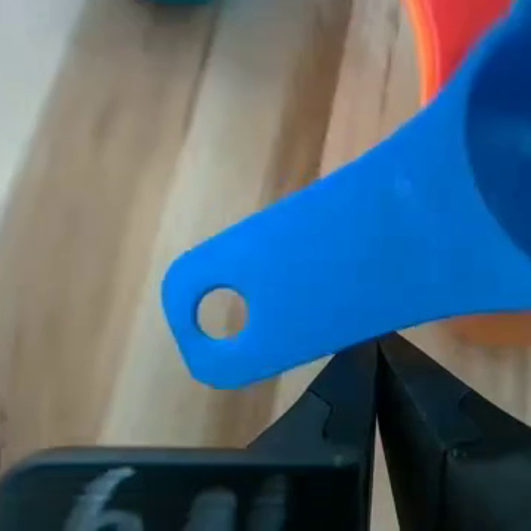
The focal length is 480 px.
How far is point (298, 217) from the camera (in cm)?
8.4
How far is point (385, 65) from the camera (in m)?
0.172
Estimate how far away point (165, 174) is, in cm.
14.7
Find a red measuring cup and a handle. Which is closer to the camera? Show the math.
Red measuring cup: at (452, 22), depth ≈ 10.6 cm
Handle: at (356, 263), depth ≈ 8.3 cm
Depths: 8.3 < 10.6
Answer: handle
